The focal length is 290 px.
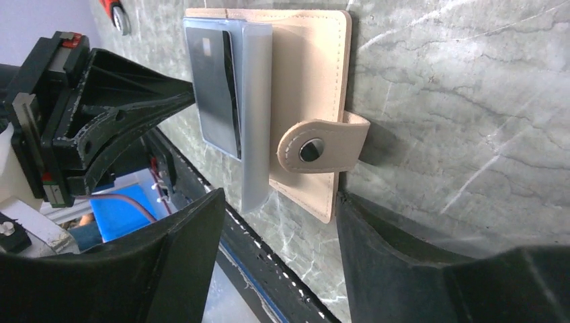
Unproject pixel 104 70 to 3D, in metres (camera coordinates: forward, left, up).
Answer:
(0.204, 0.131, 0.063)

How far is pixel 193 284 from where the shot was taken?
10.0 cm

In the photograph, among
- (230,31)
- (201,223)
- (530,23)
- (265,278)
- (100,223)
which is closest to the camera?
(530,23)

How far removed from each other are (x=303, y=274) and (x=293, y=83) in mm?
141

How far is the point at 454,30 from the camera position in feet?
0.291

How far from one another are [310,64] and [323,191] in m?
0.065

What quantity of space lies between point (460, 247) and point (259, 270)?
20.9cm

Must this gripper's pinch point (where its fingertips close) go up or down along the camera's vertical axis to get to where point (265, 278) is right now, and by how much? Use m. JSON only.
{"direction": "down", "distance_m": 0.095}

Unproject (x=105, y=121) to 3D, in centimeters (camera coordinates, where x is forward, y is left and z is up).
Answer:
(17.7, 11.3, 2.4)

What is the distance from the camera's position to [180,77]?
11.40 inches

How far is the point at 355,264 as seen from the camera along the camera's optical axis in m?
0.099

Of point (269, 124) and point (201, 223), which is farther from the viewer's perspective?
point (269, 124)

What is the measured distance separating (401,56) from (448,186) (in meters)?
0.050

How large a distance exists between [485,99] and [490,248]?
5.2 cm

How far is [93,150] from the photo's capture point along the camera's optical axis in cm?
17.3

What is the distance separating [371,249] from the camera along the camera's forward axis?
0.080 metres

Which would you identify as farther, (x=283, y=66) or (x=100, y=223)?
(x=100, y=223)

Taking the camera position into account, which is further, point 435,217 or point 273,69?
point 273,69

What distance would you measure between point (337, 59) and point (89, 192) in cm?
17.1

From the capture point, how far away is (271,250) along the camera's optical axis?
0.247m

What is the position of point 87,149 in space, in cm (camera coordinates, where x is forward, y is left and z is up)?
(16.6, 11.7, 0.6)

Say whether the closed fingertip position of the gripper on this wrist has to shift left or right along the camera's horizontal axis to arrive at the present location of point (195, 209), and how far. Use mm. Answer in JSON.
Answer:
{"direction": "left", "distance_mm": 31}

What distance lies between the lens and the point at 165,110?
0.224 meters

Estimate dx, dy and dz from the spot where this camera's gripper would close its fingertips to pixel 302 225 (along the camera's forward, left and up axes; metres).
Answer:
(0.045, -0.014, -0.024)

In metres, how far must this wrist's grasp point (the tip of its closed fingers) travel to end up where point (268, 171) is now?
0.035

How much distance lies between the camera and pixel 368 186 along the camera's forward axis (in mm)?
137

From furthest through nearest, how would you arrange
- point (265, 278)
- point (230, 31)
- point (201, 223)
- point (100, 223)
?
point (100, 223)
point (265, 278)
point (230, 31)
point (201, 223)
